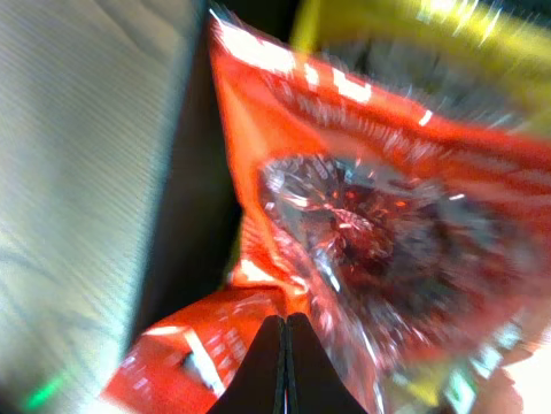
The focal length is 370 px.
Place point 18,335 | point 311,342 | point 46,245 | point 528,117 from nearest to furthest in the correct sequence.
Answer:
point 311,342, point 528,117, point 46,245, point 18,335

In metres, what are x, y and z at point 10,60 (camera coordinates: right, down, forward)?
(-0.168, -0.093, 0.236)

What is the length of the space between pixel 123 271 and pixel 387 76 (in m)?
0.198

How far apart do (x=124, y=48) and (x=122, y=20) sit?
0.014 meters

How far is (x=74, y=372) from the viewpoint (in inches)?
11.78

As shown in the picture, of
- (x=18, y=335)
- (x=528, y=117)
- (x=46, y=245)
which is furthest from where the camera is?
(x=18, y=335)

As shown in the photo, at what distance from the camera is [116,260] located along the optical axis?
24.4cm

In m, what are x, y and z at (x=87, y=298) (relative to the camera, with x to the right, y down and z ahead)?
(-0.134, 0.065, 0.267)

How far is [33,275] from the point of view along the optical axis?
28.7 cm

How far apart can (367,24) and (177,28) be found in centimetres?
9.4

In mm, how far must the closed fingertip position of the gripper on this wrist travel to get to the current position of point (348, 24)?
120

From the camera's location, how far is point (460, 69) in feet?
0.426

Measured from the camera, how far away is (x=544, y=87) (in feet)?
0.389

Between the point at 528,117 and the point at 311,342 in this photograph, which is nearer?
the point at 311,342

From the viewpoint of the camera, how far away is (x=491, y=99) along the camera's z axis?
12.7cm

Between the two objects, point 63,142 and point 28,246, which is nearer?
point 63,142

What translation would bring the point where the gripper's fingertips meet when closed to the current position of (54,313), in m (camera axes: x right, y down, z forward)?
(-0.172, 0.048, 0.194)

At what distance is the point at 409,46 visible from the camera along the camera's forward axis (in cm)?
13.6

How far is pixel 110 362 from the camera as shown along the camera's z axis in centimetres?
27.6

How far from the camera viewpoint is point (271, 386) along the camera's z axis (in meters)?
0.060

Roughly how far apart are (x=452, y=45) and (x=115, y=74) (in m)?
0.169

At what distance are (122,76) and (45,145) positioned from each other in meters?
0.084

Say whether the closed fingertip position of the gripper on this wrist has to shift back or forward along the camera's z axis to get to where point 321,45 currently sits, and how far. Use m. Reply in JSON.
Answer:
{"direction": "forward", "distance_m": 0.054}

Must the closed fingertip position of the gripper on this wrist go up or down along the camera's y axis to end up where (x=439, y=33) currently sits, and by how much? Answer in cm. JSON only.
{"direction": "up", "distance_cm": 9.6}

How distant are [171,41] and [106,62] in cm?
4.7

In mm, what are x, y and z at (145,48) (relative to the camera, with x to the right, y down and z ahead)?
(-67, -82, 192)

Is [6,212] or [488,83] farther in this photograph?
[6,212]
